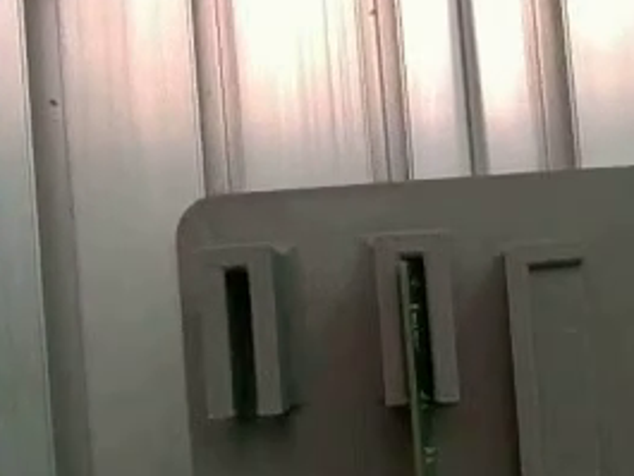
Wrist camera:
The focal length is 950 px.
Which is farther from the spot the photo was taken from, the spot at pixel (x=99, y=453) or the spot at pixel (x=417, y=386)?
The spot at pixel (x=99, y=453)
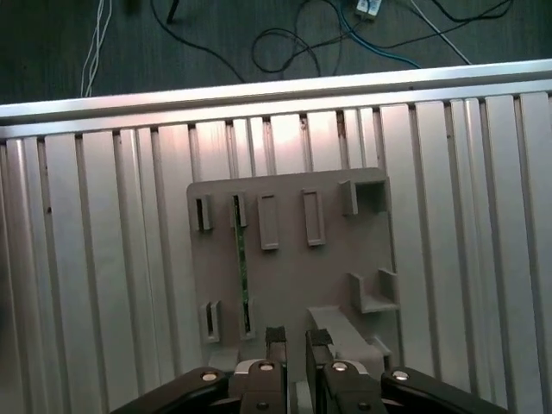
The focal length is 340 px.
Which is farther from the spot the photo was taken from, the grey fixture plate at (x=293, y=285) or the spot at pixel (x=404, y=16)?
The spot at pixel (x=404, y=16)
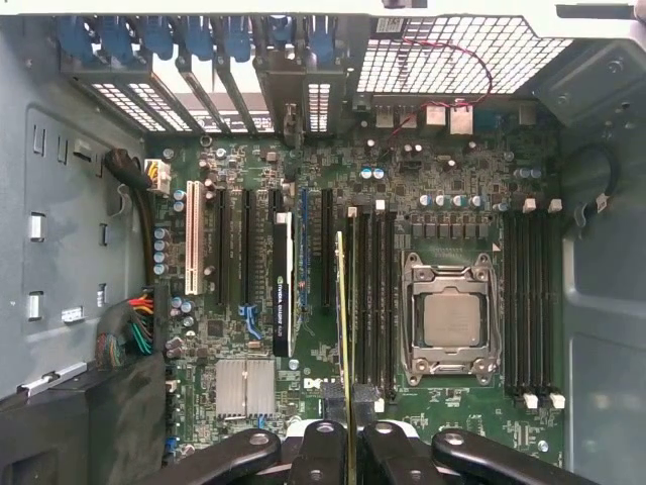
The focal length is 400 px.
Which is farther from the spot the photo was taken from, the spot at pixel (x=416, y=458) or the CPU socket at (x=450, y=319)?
The CPU socket at (x=450, y=319)
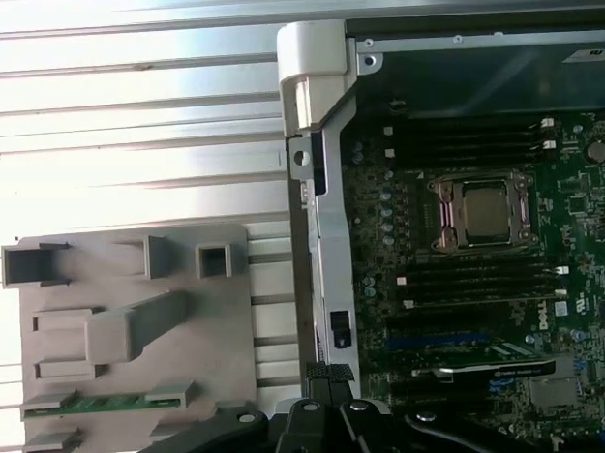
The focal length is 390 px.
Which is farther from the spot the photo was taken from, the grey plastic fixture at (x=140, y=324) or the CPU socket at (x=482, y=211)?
The CPU socket
